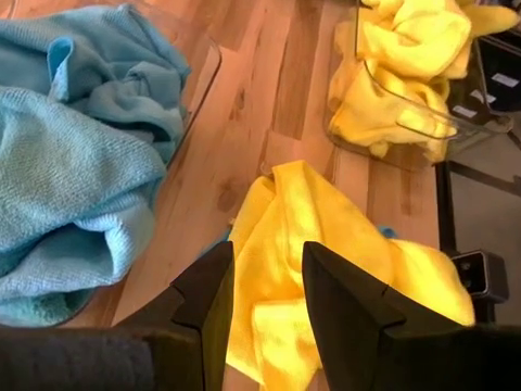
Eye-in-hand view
<question>What's the lateral misalignment of the teal towel near (28, 162) relative to the jaws? Answer in a sentence.</question>
<answer>The lateral offset of the teal towel near (28, 162) from the gripper fingertips is 12.7 centimeters to the left.</answer>
<question>distance gripper fingertips→the yellow cloth near (296, 211)? Answer in a sentence.</question>
<answer>From the fingertips, the distance to the yellow cloth near (296, 211) comes to 22.2 centimeters.</answer>
<question>gripper pushed 20 centimeters where it points... still short of the teal towel near (28, 162)?</question>
<answer>no</answer>
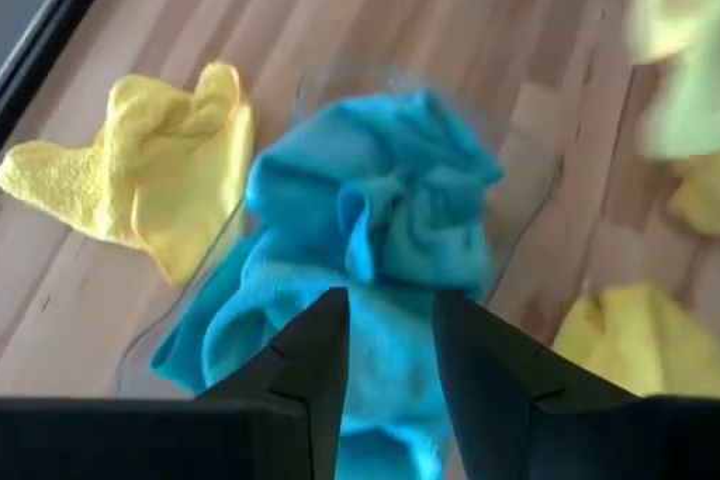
<question>What's the lateral misalignment of the yellow cloth near (144, 190) relative to the jaws? Answer in a sentence.</question>
<answer>The lateral offset of the yellow cloth near (144, 190) from the gripper fingertips is 17.5 centimeters to the left.</answer>
<question>distance gripper fingertips→the teal towel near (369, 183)? Answer in a sentence.</question>
<answer>From the fingertips, the distance to the teal towel comes to 15.7 centimeters.</answer>
<question>gripper pushed 20 centimeters where it points... still short of the yellow cloth near (144, 190)?</question>
<answer>yes</answer>
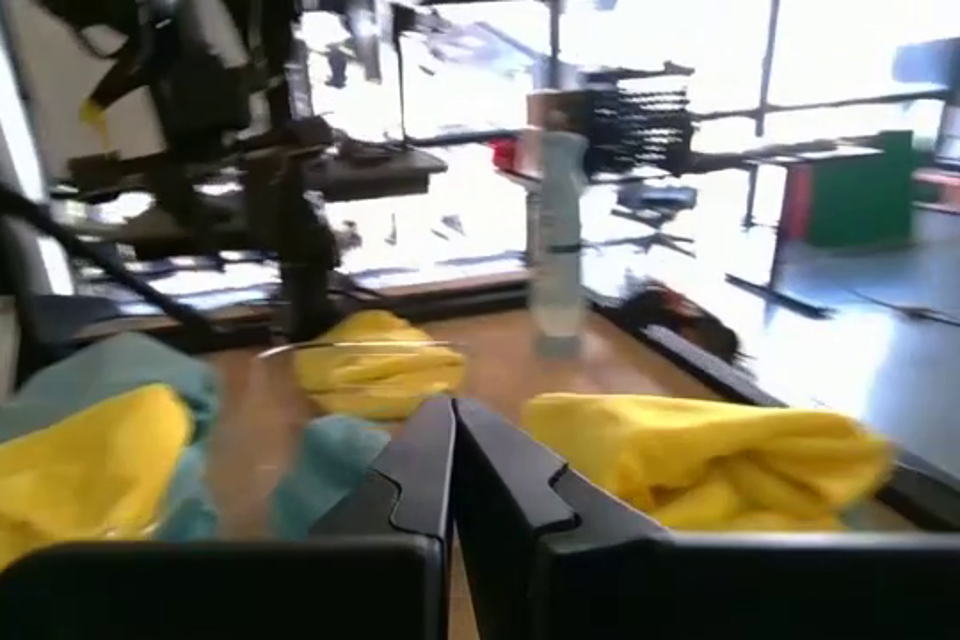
<question>What's the lateral misalignment of the yellow cloth near (64, 486) relative to the jaws? Answer in a sentence.</question>
<answer>The lateral offset of the yellow cloth near (64, 486) from the gripper fingertips is 22.3 centimeters to the left.</answer>
<question>distance gripper fingertips→the teal towel near (345, 441)? Answer in a sentence.</question>
<answer>From the fingertips, the distance to the teal towel near (345, 441) comes to 31.1 centimeters.</answer>
<question>gripper pushed 9.3 centimeters where it points... still short of the yellow cloth near (64, 486)?</question>
<answer>yes</answer>
